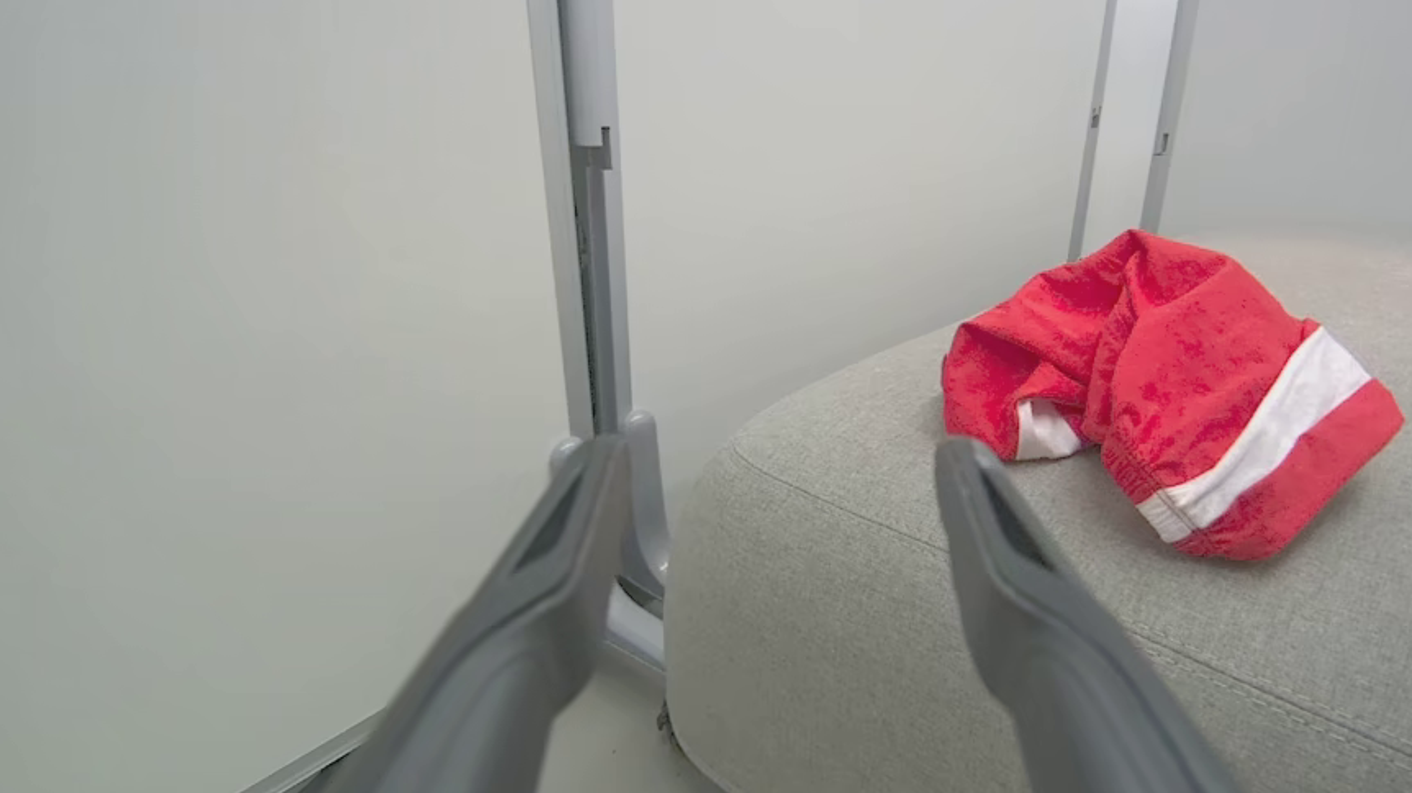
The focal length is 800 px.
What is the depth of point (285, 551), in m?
0.537
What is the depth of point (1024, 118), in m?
1.221
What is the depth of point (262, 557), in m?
0.526
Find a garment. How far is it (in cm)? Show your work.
Pixel: (1144, 357)
Opposite edges: (1004, 301), (1349, 477)
Span in pixels = sqrt((1349 - 1004)**2 + (477 - 301)**2) = 387 px
Actual span ~ 18.2 cm
Depth = focal length * actual span / span in pixels = 800 * 18.2 / 387 = 37.6 cm
